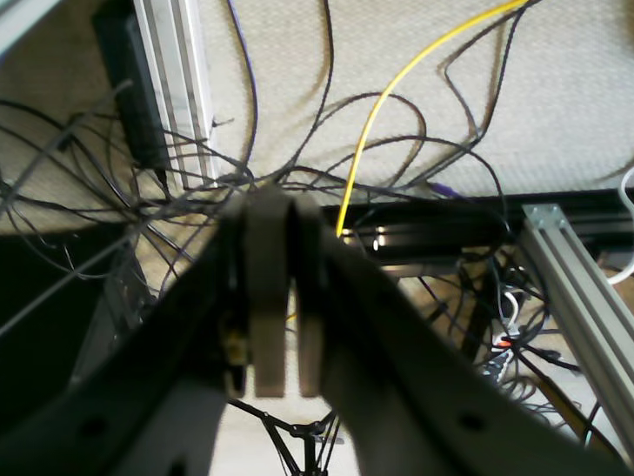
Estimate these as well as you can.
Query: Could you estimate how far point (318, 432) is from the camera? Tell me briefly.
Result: The depth of point (318, 432) is 96.6cm.
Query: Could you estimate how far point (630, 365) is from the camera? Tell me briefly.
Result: The depth of point (630, 365) is 53.7cm.
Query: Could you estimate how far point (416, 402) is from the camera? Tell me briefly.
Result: The depth of point (416, 402) is 6.2cm.
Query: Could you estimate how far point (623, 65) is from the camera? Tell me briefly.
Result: The depth of point (623, 65) is 61.7cm.
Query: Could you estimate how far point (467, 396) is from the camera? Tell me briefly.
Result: The depth of point (467, 396) is 6.4cm.
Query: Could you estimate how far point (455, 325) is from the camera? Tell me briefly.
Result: The depth of point (455, 325) is 90.6cm.
